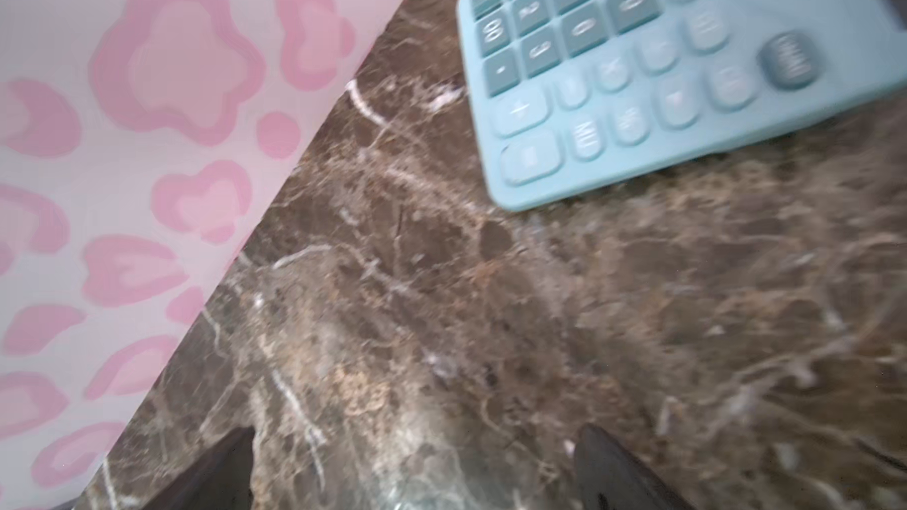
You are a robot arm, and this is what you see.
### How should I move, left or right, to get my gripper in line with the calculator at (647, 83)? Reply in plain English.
From the hand's current position, the calculator at (647, 83) is to the right.

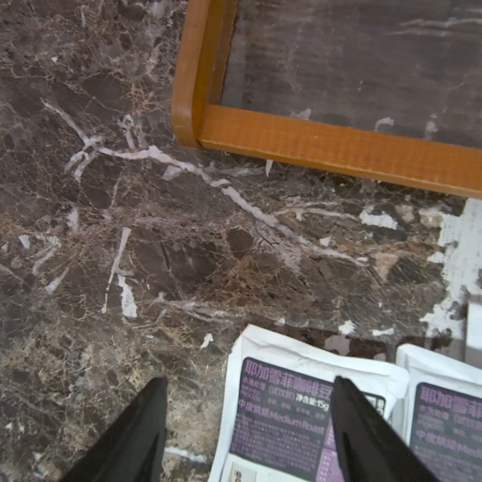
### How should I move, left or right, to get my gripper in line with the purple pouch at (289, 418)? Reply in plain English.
From the hand's current position, the purple pouch at (289, 418) is to the right.

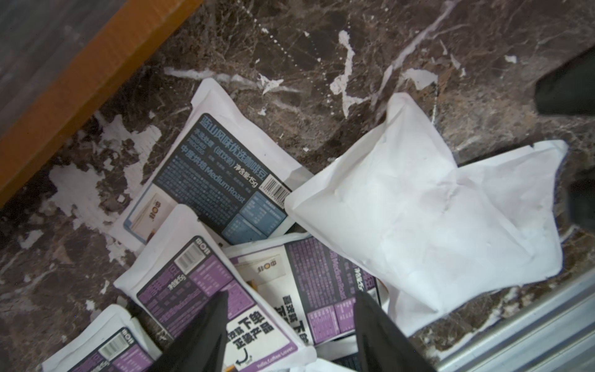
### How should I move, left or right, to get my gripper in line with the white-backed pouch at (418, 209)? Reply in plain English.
From the hand's current position, the white-backed pouch at (418, 209) is to the right.

